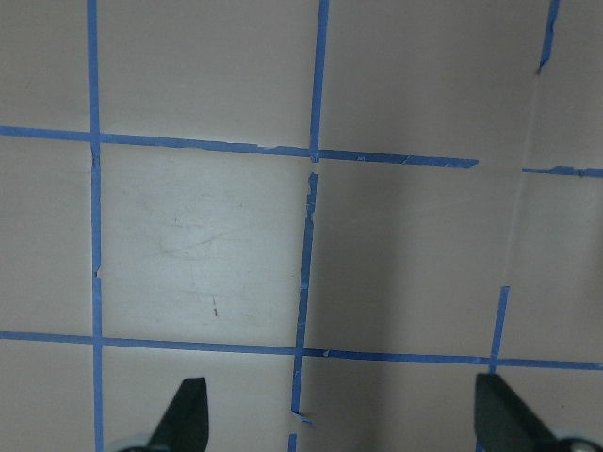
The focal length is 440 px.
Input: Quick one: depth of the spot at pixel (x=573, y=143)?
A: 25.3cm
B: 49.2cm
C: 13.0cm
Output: B
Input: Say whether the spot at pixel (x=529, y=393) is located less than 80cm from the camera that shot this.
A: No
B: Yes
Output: B
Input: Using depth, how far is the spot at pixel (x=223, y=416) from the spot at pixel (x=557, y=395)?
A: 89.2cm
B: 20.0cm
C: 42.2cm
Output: C
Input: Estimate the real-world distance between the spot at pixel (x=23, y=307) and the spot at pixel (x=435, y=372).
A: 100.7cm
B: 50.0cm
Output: B
